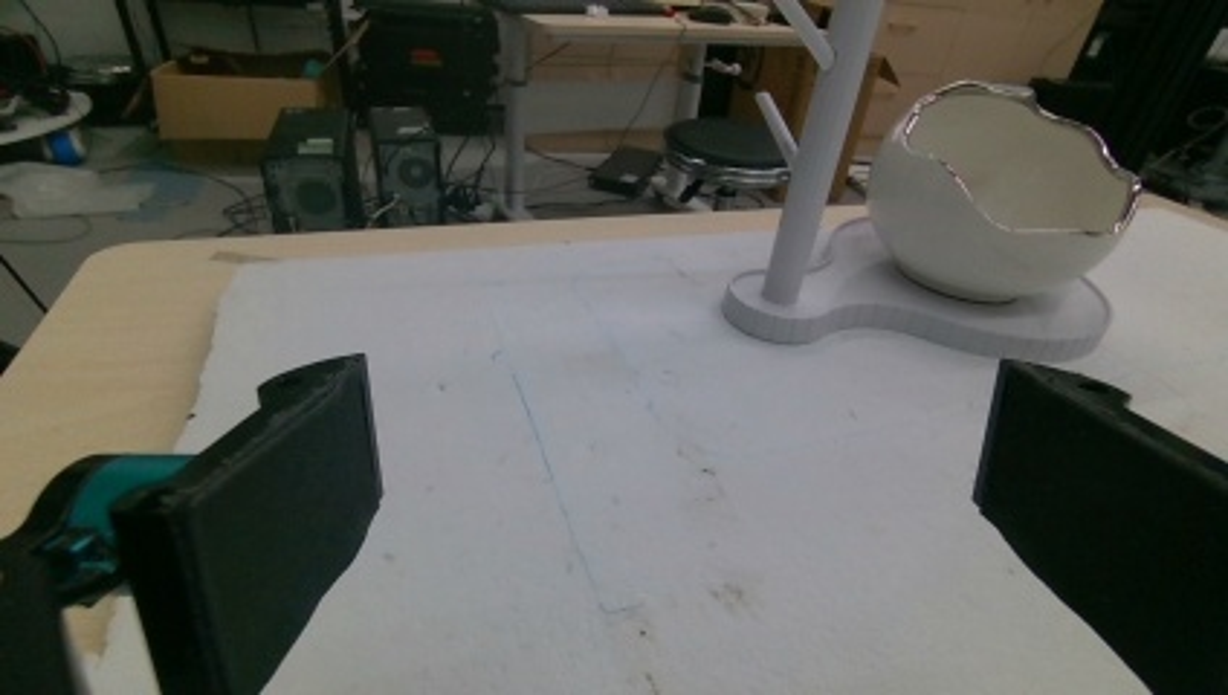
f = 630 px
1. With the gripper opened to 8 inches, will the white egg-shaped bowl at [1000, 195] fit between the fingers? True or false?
True.
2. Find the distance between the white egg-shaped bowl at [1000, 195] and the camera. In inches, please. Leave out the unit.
16
